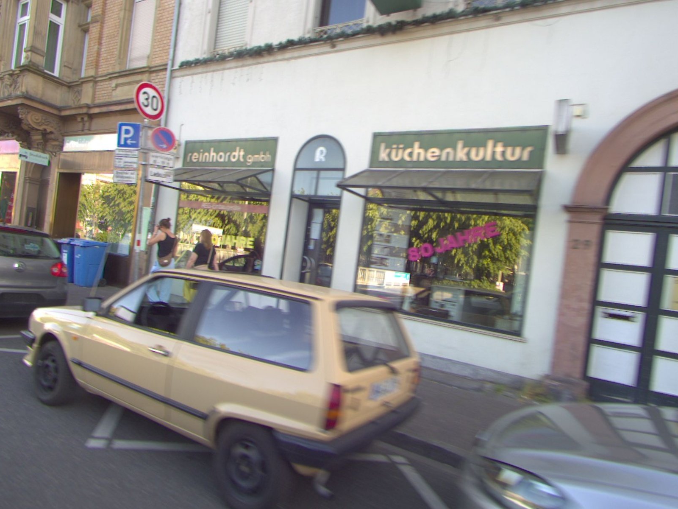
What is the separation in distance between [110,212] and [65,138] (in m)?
2.53

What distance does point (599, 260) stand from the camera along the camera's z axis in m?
5.56

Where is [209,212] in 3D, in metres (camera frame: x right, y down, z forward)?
(-3.06, -0.96, 9.88)

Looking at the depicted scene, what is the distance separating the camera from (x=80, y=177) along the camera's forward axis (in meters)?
12.5

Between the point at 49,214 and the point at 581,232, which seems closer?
the point at 581,232

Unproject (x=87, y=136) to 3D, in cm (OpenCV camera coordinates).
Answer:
(-688, -310, 1143)

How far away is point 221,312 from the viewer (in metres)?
4.49

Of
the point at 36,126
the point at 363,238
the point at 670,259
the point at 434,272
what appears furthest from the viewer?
the point at 36,126

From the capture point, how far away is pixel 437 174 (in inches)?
241

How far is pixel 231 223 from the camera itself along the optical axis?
10.6m

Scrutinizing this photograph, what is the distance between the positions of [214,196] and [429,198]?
5373 mm

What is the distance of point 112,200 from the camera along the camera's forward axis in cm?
1362

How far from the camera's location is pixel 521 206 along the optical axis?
590cm

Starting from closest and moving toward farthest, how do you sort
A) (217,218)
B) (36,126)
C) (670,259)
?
(670,259) → (217,218) → (36,126)

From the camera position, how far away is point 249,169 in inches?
326

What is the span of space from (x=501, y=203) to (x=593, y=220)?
3.79 ft

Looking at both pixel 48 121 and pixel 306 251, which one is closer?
pixel 306 251

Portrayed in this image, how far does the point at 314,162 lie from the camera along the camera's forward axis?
27.7 ft

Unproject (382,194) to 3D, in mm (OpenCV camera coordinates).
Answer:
(739, -976, 7188)

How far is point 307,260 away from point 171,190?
3797 millimetres

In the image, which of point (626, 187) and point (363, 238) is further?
point (363, 238)

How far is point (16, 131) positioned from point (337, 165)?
36.2 ft

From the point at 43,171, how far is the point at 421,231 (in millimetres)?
12394
